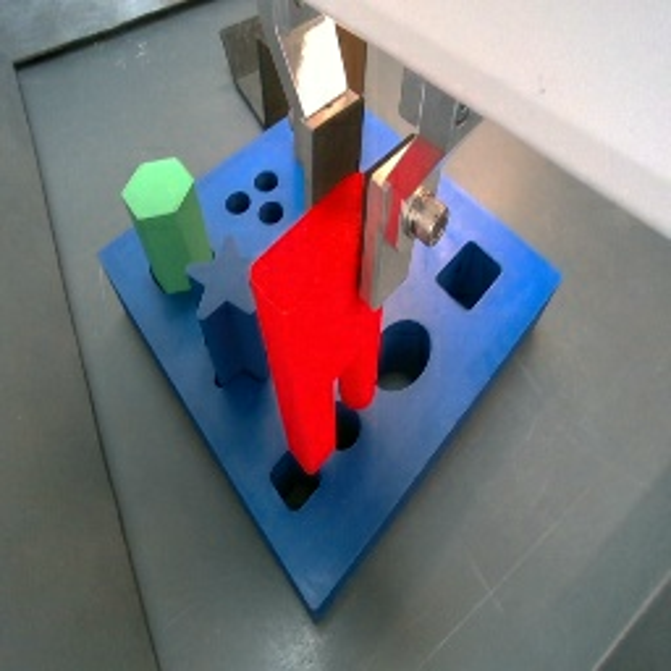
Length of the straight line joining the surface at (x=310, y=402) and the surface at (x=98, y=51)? I'd say 19.2 in.
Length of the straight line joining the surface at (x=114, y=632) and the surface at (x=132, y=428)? I'd say 4.0 in.
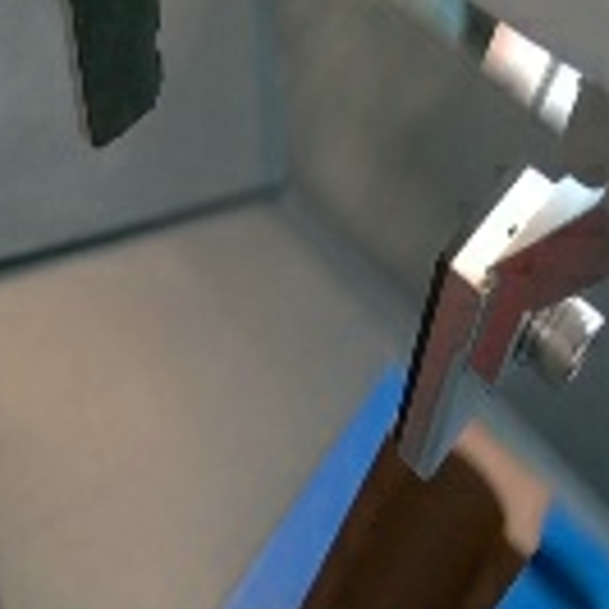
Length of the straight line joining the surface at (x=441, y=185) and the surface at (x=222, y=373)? I'd say 9.0 in.
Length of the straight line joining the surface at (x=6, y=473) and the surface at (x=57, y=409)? I'd say 1.8 in.
